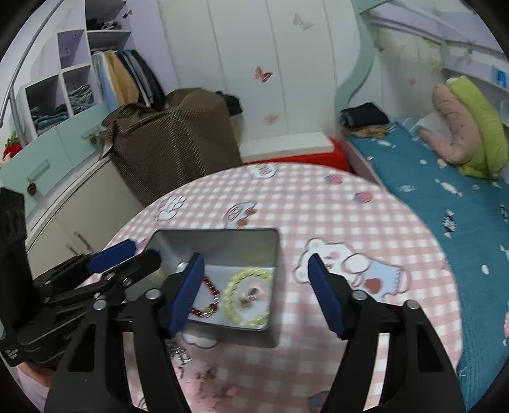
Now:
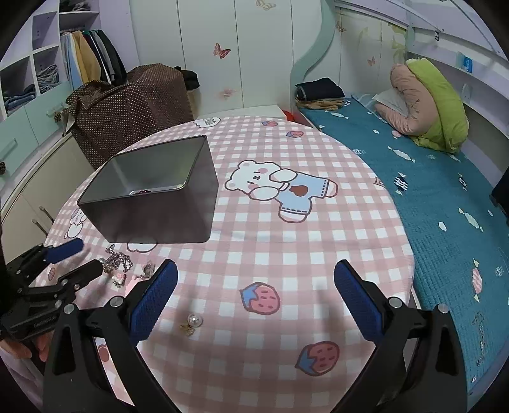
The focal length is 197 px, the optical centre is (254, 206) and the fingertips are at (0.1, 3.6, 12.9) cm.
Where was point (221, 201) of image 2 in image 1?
[290, 298]
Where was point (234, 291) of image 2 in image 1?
[303, 398]
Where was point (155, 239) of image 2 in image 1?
[217, 337]
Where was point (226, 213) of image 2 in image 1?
[296, 314]
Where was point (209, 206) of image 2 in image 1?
[278, 303]
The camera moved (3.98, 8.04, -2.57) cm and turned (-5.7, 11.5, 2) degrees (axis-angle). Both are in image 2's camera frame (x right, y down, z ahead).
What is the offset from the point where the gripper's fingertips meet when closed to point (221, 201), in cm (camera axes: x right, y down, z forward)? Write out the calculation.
In image 1: (290, 298)
Lens distortion: too large to triangulate
Depth by eye ≈ 22.3 cm
Right of the camera = (x - centre x) · depth / focal length = (221 - 254) · 22.3 / 197 = -3.7 cm
Down from the camera = (y - centre y) · depth / focal length = (201 - 206) · 22.3 / 197 = -0.6 cm
Offset = (right, down, depth) - fingertips = (-3.7, -0.6, 22.3) - (0.1, 3.6, 12.9) = (-3.8, -4.2, 9.4) cm
Would the fingertips close on that exact spot? no
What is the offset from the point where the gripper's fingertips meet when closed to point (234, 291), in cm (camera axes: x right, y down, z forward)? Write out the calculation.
In image 1: (303, 398)
Lens distortion: too large to triangulate
Depth by eye ≈ 14.8 cm
Right of the camera ≈ -1.6 cm
Down from the camera ≈ 6.9 cm
Offset = (right, down, depth) - fingertips = (-1.6, 6.9, 14.8) - (0.1, 3.6, 12.9) = (-1.7, 3.3, 1.9) cm
Would the fingertips close on that exact spot? no
